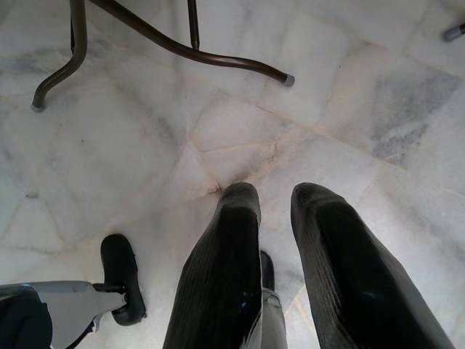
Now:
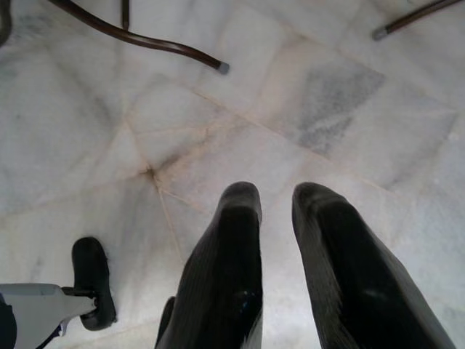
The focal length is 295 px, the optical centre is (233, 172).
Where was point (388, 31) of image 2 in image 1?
[462, 31]
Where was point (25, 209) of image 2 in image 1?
[96, 233]
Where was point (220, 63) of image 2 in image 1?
[285, 75]
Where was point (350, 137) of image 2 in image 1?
[427, 144]
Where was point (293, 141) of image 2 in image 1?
[366, 152]
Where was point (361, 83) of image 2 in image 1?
[434, 87]
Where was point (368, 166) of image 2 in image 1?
[449, 174]
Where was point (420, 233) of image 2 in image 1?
out of view
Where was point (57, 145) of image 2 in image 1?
[123, 167]
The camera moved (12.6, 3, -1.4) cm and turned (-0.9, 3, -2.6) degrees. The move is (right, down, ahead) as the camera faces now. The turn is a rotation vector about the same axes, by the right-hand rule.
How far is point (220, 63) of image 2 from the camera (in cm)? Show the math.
In image 1: (285, 75)
Lens distortion: small
Without the rotation = (285, 75) rotated by (0.9, -3, 2.6) degrees = (274, 73)
Parallax in x = 274 - 220 = 54 px
Pixels from centre = 274 - 233 = 41 px
Depth = (focal length * move right - pixels from centre * move ahead) / parallax = (295 * 12.6 - 41 * (-1.4)) / 54 = (3717 - (-57.4)) / 54 = 3774.4 / 54 = 69.9 cm
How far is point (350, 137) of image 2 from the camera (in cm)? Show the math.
In image 1: (427, 144)
Lens distortion: small
Without the rotation = (427, 144) rotated by (0.9, -3, 2.6) degrees = (407, 149)
Parallax in x = 407 - 350 = 57 px
Pixels from centre = 407 - 233 = 174 px
Depth = (focal length * move right - pixels from centre * move ahead) / parallax = (295 * 12.6 - 174 * (-1.4)) / 57 = (3717 - (-243.6)) / 57 = 3960.6 / 57 = 69.5 cm
